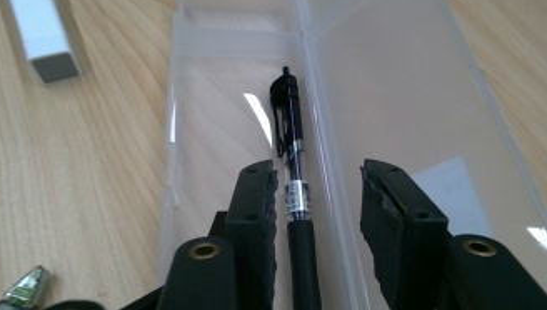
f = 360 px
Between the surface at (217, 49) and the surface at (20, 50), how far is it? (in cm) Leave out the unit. 10.5
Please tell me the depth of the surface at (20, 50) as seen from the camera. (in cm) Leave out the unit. 20.1
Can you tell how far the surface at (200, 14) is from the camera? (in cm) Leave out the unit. 23.4
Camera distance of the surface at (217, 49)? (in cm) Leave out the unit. 22.1
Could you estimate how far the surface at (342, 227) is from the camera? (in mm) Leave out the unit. 173
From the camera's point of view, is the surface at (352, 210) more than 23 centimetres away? no
